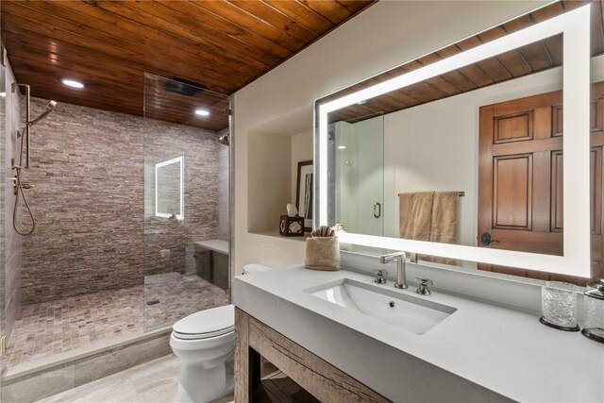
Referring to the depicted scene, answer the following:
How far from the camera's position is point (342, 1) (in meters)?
1.42

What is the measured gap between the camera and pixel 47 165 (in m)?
3.00

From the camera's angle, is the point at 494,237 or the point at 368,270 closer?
the point at 494,237

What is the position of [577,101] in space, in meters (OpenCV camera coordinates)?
(0.89, -0.32, 0.89)

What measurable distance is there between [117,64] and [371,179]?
2.14m

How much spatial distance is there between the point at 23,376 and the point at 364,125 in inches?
102

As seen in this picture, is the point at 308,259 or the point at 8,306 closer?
the point at 308,259

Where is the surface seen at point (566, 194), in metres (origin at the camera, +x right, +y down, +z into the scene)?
(0.87, -0.02, 0.91)

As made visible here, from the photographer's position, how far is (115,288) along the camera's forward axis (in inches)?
135

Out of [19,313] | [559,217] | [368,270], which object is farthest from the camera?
[19,313]

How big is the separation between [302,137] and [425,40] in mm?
1379

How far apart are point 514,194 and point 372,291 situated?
67 centimetres

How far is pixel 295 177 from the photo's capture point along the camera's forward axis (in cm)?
252

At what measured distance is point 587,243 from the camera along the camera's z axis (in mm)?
868

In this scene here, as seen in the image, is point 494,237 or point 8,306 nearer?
point 494,237

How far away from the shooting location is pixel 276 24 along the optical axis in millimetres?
1624

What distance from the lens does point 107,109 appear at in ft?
10.9

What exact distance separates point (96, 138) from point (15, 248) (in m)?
1.45

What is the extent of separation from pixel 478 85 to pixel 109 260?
13.2 ft

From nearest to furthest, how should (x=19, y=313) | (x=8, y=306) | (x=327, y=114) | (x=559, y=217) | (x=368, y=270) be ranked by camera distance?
(x=559, y=217) < (x=368, y=270) < (x=327, y=114) < (x=8, y=306) < (x=19, y=313)

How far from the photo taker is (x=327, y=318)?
84 cm

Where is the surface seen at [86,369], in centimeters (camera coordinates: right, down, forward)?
(-149, 116, 190)

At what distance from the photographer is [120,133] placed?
346 centimetres
